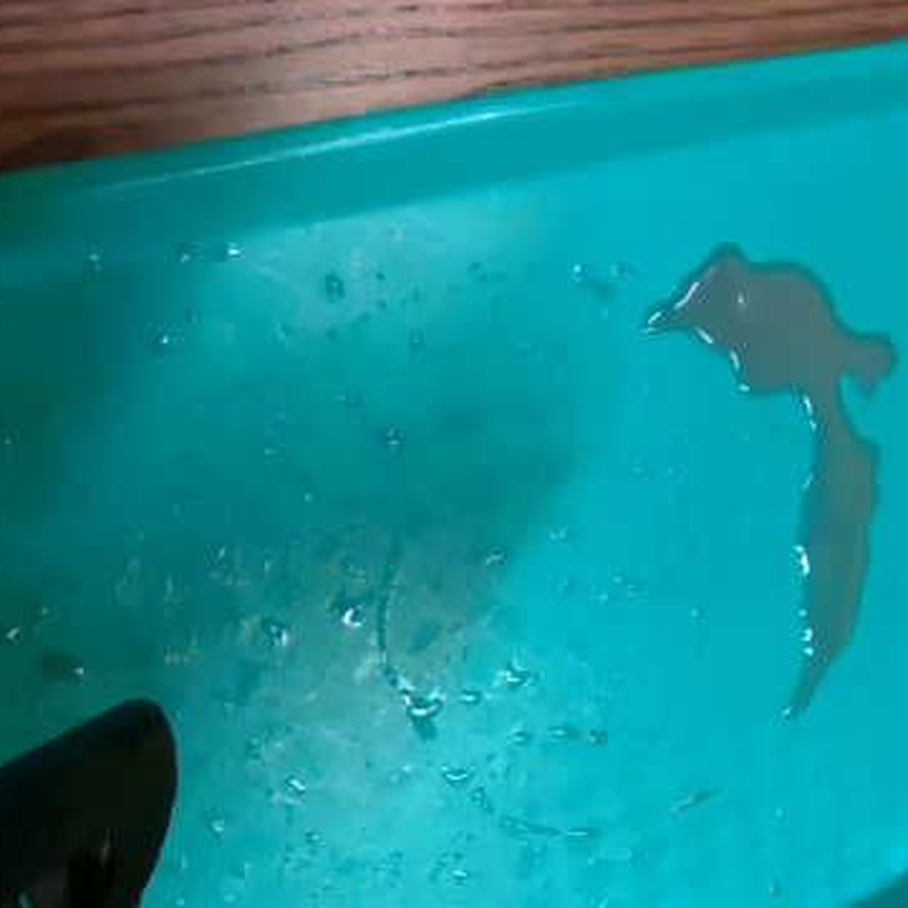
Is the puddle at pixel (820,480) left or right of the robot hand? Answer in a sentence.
Measured against the claw, the puddle at pixel (820,480) lies right.
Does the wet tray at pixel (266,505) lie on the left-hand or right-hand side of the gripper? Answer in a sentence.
The side of the gripper that the wet tray at pixel (266,505) is on is the left.
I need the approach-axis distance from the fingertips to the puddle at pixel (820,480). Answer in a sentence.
Projected onto the approach axis, the distance from the fingertips to the puddle at pixel (820,480) comes to 0.13 m.
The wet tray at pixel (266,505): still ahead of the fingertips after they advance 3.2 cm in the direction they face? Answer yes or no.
Yes
